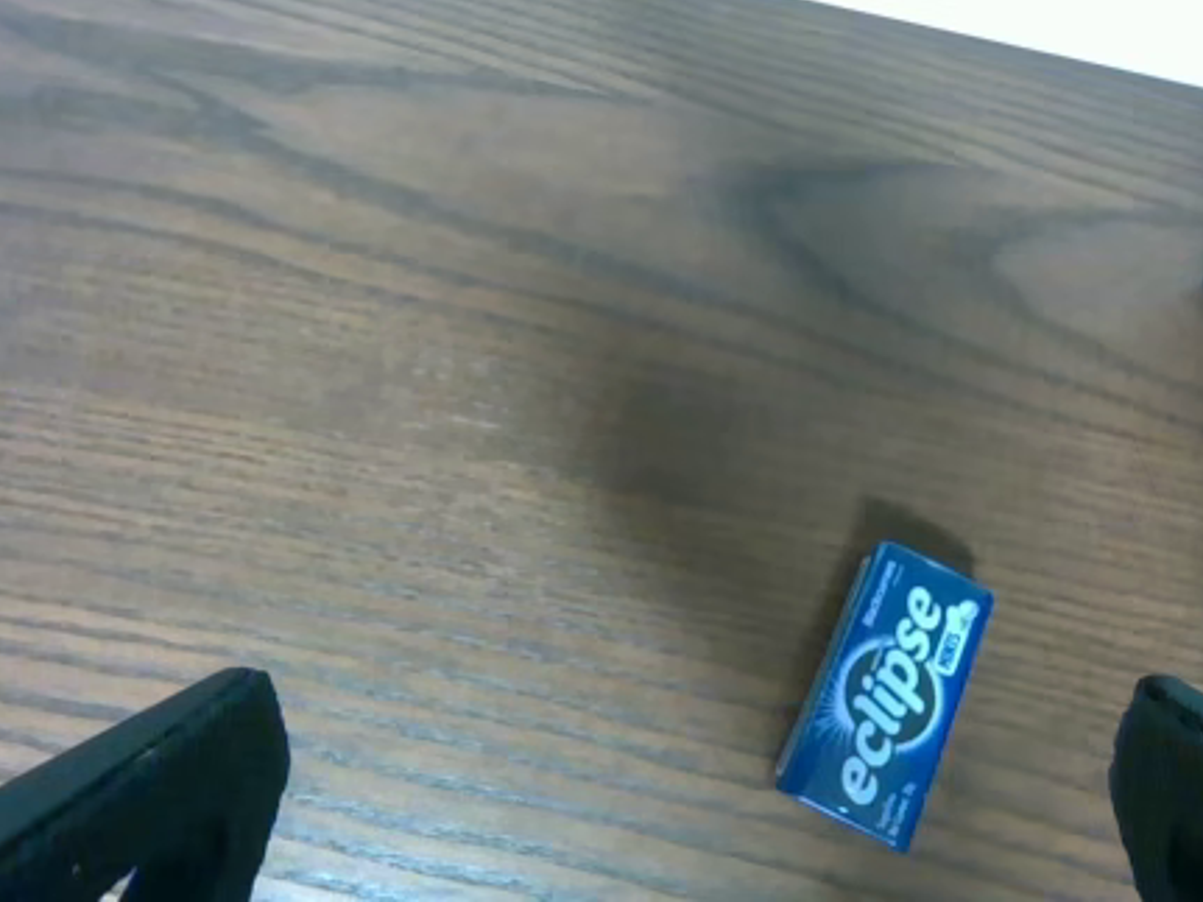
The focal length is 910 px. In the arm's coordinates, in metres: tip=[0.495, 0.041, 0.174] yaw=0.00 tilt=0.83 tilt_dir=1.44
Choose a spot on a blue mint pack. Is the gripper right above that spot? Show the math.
Blue mint pack: at (875, 719)
Where the gripper would land: (603, 736)
Offset right in the image ~ 0.074 m
Offset up in the image ~ 0.005 m
Image right, in the arm's axes = (cos(yaw), sin(yaw)) = (cos(0.00), sin(0.00)) = (1.000, 0.000)
Image up, in the arm's axes = (-sin(yaw), cos(yaw)) = (0.000, 1.000)
Move = offset right * image right + offset up * image up = 0.074 * (1.000, 0.000) + 0.005 * (0.000, 1.000) = (0.074, 0.005) m
Goal = tip + move = (0.495, 0.041) + (0.074, 0.005) = (0.569, 0.046) m
Distance to move = sqrt(0.074**2 + 0.005**2) = 0.074 m
Lined up (within 0.02 m)? 0.074 >= 0.02, so no
